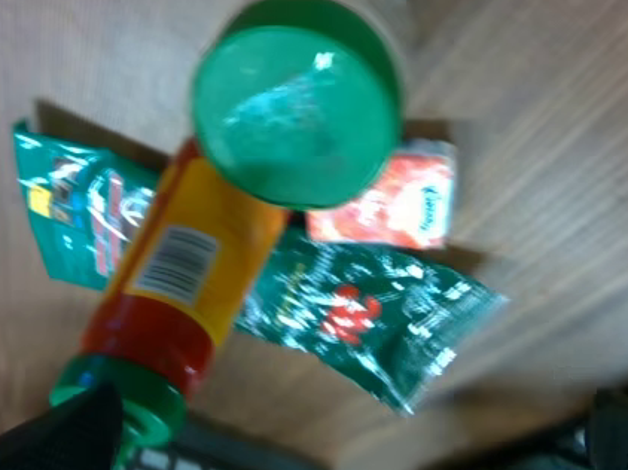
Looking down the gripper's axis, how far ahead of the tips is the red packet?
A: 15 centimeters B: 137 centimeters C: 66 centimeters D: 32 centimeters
A
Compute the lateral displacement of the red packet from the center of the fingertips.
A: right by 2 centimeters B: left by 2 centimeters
A
